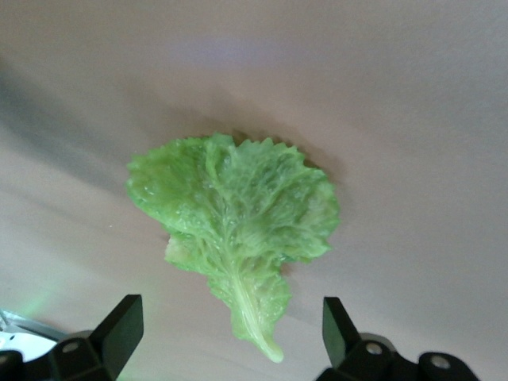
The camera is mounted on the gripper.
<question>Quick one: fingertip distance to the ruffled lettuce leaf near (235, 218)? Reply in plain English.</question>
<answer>The ruffled lettuce leaf near (235, 218) is located 4.7 cm from the end effector's fingertips.</answer>
